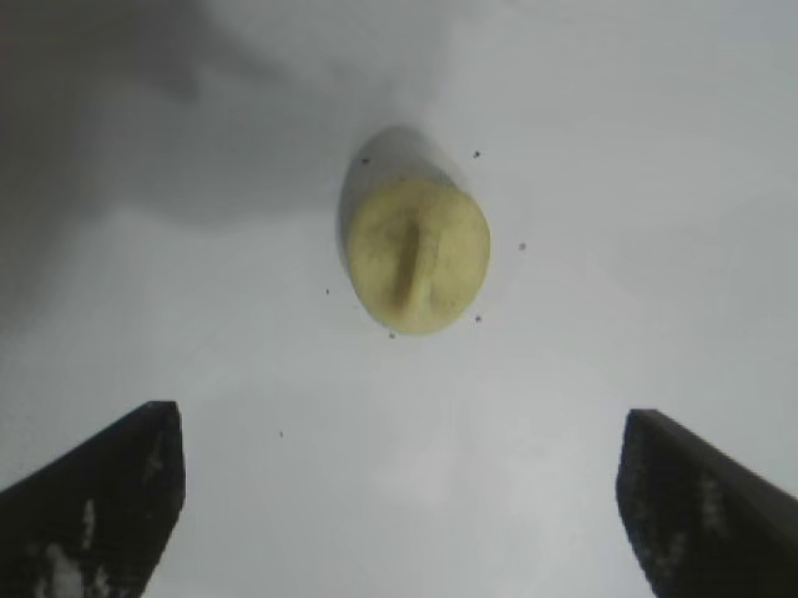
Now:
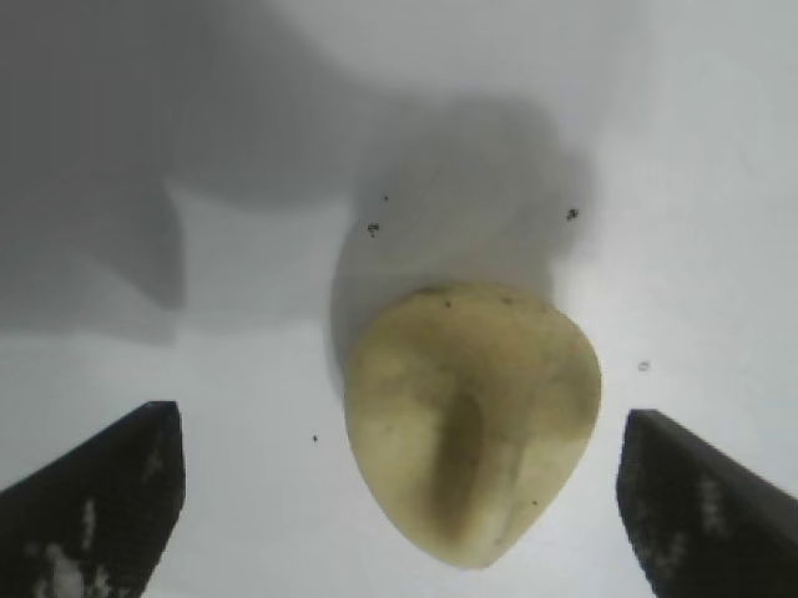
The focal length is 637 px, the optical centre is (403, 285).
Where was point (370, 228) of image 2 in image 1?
[364, 160]
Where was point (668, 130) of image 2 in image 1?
[530, 110]
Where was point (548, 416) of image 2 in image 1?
[455, 240]
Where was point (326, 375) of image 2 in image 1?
[334, 248]
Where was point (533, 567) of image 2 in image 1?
[460, 380]
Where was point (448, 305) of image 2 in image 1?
[403, 183]
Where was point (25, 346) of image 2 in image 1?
[160, 224]
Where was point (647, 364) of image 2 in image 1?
[524, 245]
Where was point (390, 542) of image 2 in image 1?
[371, 359]
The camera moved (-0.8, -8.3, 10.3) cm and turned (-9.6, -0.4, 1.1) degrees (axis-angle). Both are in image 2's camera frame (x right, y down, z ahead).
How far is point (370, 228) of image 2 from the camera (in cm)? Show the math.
Same point in image 1: (364, 160)
Lens distortion: small
With the camera's turn undone = (364, 160) rotated by (9.6, 0.4, -1.1) degrees = (363, 45)
Parallax in y = 45 - 228 = -183 px
Pixels from centre = 45 - 285 = -240 px
Depth = (focal length * move down - pixels from centre * move ahead) / parallax = (637 * (-8.3) - (-240) * 10.3) / (-183) = (-5287.1 - (-2472)) / (-183) = -2815.1 / (-183) = 15.4 cm
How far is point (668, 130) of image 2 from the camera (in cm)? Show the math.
Same point in image 1: (530, 110)
Lens distortion: small
With the camera's turn undone = (530, 110) rotated by (9.6, 0.4, -1.1) degrees = (538, -15)
Parallax in y = -15 - 130 = -145 px
Pixels from centre = -15 - 285 = -300 px
Depth = (focal length * move down - pixels from centre * move ahead) / parallax = (637 * (-8.3) - (-300) * 10.3) / (-145) = (-5287.1 - (-3090)) / (-145) = -2197.1 / (-145) = 15.2 cm
